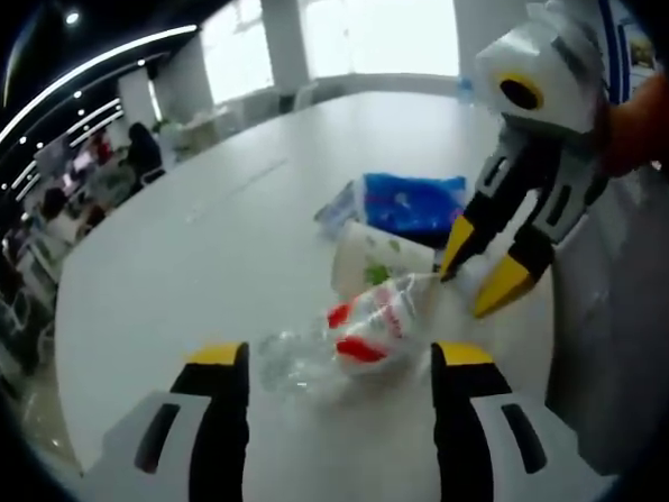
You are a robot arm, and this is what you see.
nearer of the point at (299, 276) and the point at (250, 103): point at (299, 276)
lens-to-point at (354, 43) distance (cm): 183.7
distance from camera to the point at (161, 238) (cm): 38.3
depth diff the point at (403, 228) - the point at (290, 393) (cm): 6.8
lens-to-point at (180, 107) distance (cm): 370.9
